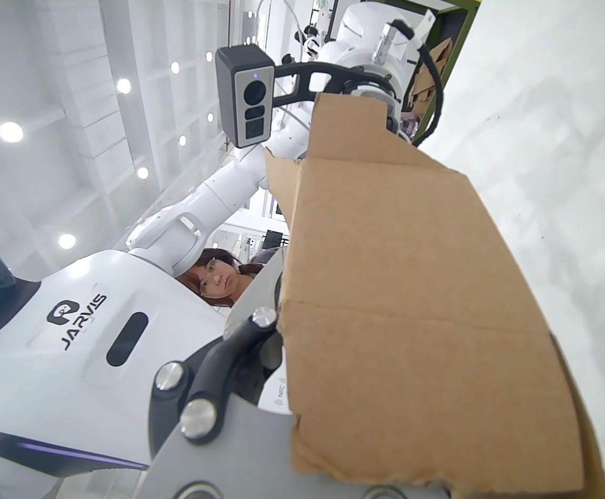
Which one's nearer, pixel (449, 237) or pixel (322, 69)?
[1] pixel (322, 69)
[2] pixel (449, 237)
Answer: 2
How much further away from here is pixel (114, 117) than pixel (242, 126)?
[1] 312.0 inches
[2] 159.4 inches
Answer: 2
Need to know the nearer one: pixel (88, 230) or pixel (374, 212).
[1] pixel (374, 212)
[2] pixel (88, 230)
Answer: 1
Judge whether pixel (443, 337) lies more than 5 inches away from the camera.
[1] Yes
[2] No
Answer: 2
